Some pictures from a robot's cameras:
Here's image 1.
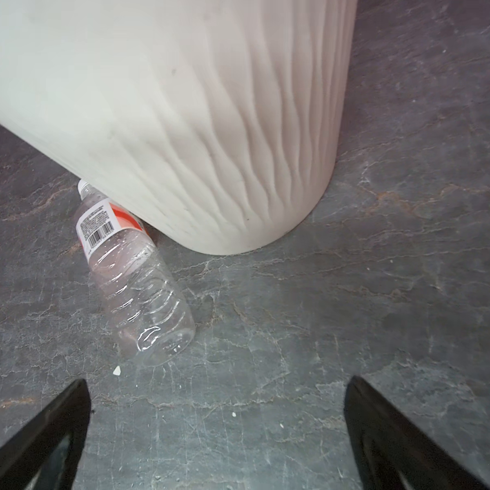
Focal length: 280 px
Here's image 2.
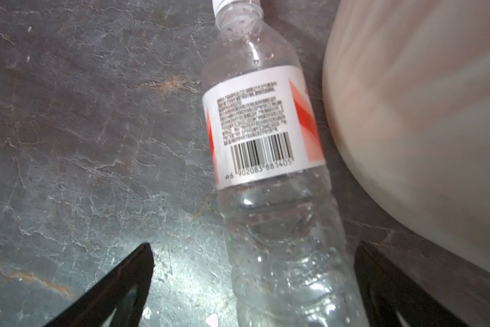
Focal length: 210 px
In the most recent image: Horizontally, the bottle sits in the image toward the right.
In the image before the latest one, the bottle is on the left.
